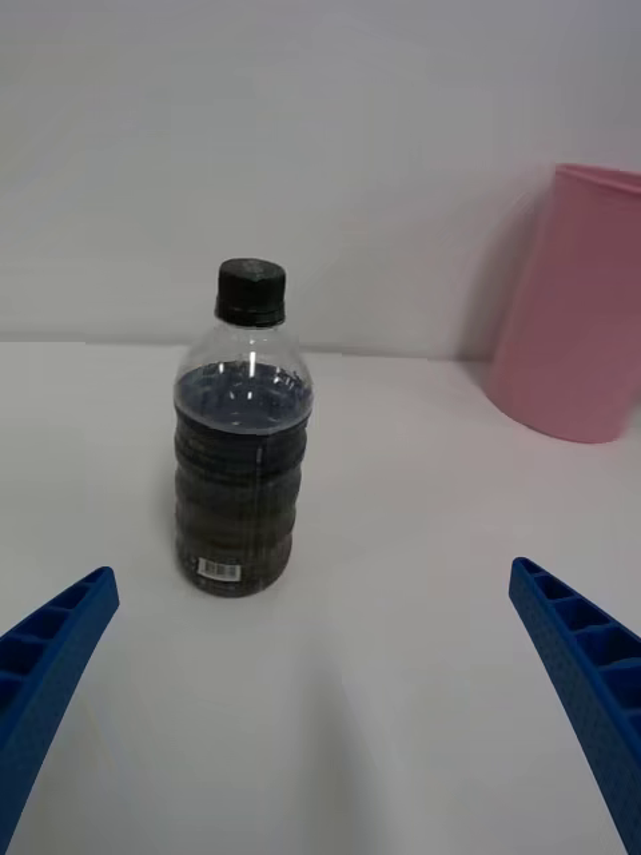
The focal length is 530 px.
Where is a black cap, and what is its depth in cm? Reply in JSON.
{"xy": [243, 291], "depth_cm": 22.3}
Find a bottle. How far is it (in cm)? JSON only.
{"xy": [243, 408], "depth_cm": 23.6}
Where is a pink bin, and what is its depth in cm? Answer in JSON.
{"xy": [570, 345], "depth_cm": 45.9}
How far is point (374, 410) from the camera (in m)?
0.506
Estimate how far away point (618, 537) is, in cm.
38.6
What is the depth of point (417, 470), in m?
0.429
